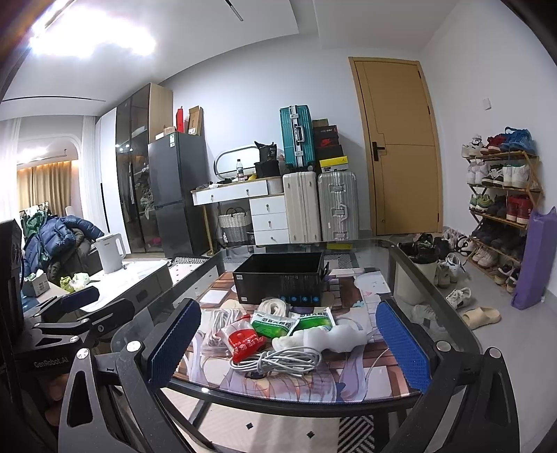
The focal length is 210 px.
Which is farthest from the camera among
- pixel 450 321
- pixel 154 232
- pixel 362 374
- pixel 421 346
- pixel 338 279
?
pixel 154 232

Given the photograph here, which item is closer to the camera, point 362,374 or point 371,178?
point 362,374

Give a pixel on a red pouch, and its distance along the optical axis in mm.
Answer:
[242,339], 277 mm

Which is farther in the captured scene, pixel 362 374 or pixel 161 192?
pixel 161 192

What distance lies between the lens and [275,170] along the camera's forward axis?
1.949 m

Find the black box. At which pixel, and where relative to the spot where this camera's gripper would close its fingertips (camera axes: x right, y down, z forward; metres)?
[282, 278], offset (-0.014, 0.036, 0.271)

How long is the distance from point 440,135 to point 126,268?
3136 millimetres

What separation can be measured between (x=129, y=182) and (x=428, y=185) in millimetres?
3761

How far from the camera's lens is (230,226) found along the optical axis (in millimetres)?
2176

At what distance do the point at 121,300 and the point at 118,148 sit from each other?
330.3 cm

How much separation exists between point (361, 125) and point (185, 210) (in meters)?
2.112

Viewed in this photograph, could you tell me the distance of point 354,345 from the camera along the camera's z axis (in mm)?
262

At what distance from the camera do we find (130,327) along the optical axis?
34.4cm

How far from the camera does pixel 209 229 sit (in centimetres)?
229.3

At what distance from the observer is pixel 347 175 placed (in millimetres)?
1728

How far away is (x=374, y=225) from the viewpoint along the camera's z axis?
7.503ft

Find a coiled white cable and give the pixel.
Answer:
[278,360]

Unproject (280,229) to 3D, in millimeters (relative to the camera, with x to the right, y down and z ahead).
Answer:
(-85, -101, 2029)

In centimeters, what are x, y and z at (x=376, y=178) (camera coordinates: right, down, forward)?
(94.8, -67.0, 213.4)

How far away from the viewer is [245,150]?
87.63 inches
